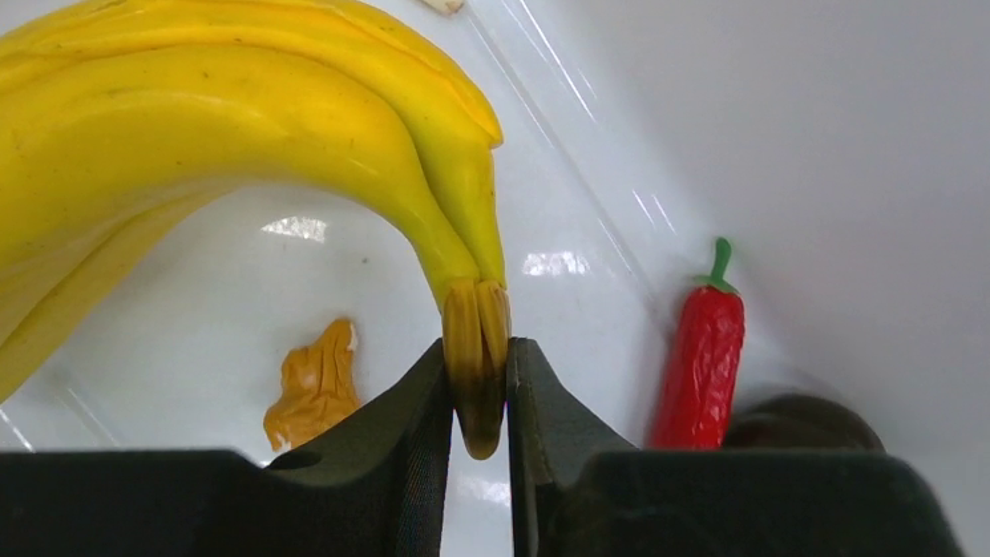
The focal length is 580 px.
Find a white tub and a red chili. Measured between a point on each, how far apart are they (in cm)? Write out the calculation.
White tub: pixel (800, 104), depth ≈ 16.2 cm
Red chili: pixel (694, 407), depth ≈ 22.6 cm
Gap across the image ≈ 10.1 cm
Depth gap = 22.6 - 16.2 = 6.4 cm
Total distance = √(gap across the image² + depth gap²) = √(10.1² + 6.4²) = 12.0 cm
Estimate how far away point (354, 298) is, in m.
0.219
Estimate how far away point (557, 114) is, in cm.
23.2
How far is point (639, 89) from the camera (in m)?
0.223
